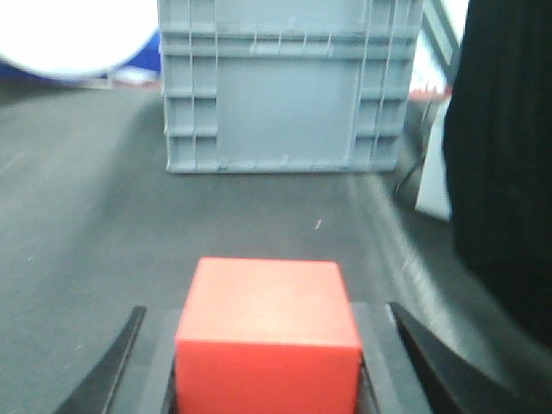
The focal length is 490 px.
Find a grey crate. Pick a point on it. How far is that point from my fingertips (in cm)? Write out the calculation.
Where the fingertips would meet: at (260, 326), depth: about 12.0 cm
Grey crate: at (284, 77), depth: about 77.9 cm
Forward = object depth - fingertip depth = 77.9 - 12.0 = 65.9 cm
Right of the fingertips: about 4.0 cm
Down from the fingertips: about -23.3 cm
Distance = sqrt(forward^2 + right^2 + down^2) = sqrt(65.9^2 + 4.0^2 + (-23.3)^2) = 70.0 cm
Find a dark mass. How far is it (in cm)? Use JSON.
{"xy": [516, 151], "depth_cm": 35.8}
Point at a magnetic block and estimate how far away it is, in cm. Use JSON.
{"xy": [267, 354], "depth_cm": 8.9}
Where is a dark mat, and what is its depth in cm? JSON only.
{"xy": [53, 240], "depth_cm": 62.4}
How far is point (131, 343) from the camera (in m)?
0.096
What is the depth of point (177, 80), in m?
0.765
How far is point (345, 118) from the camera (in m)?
0.810
